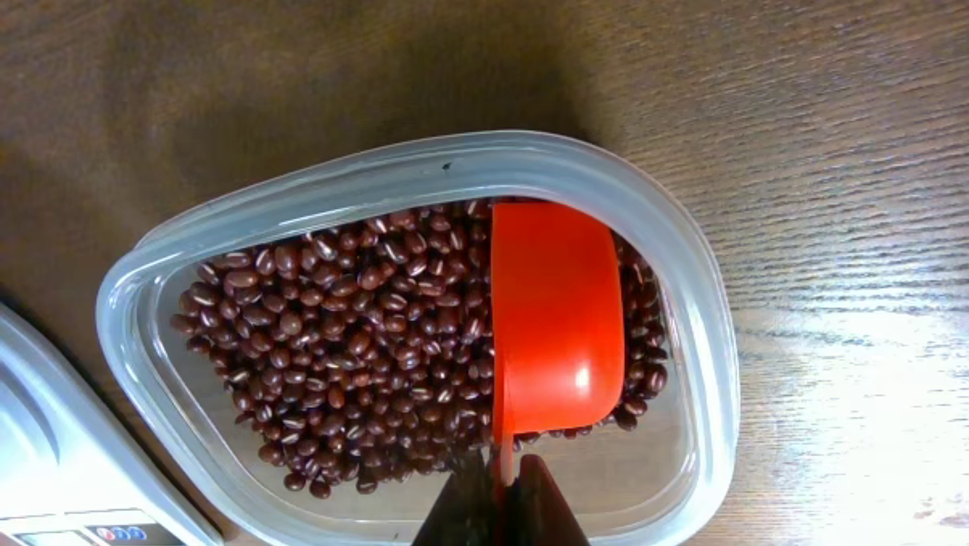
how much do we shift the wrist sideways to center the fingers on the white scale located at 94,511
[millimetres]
241 mm left.
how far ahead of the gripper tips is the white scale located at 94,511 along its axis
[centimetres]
Approximately 14.4 cm.
